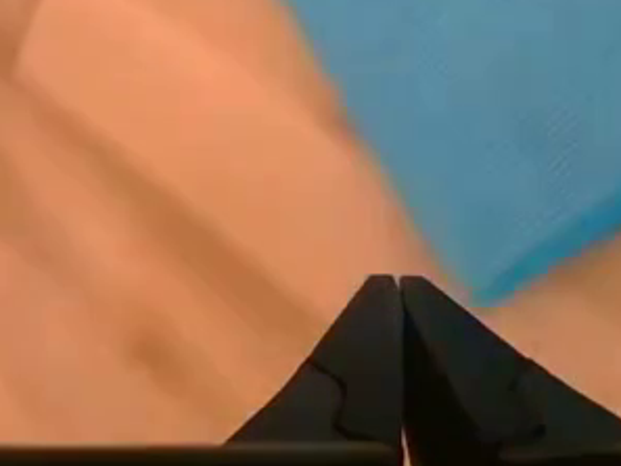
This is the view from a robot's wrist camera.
| range the spot at pixel (603, 260) to the spot at pixel (42, 189) (inches) | 6.5 |
| proximity winner the spot at pixel (603, 260) vs the spot at pixel (228, 337) | spot at pixel (603, 260) |
| shallower of the spot at pixel (70, 243) and the spot at pixel (216, 36) | spot at pixel (216, 36) |
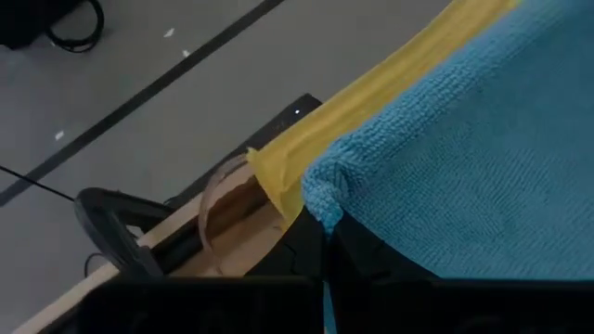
| range the spot at pixel (247, 63) to the spot at pixel (222, 196) (inches) | 52.3 |
| proximity winner the spot at pixel (31, 32) vs the spot at pixel (222, 196) | spot at pixel (222, 196) |
| shallower of the spot at pixel (471, 96) and the spot at pixel (111, 232) | spot at pixel (471, 96) |
